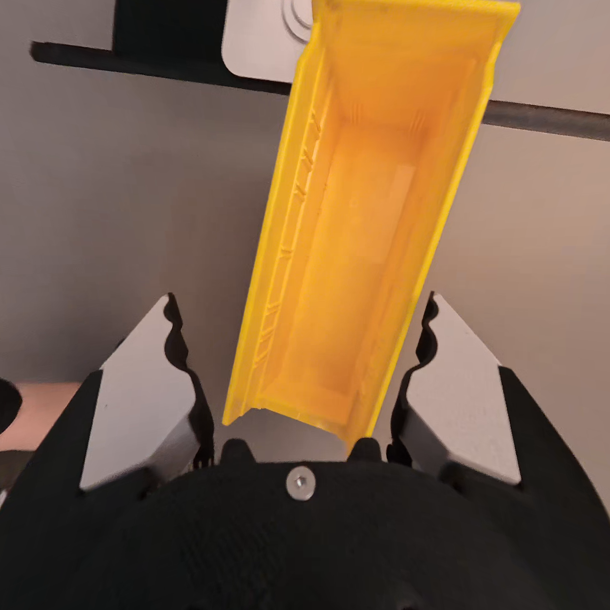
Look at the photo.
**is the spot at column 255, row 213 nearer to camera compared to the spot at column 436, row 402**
No.

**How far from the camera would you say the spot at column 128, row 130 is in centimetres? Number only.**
36.4

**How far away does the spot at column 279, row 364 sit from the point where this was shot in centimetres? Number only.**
27.6

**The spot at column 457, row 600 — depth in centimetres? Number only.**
3.7

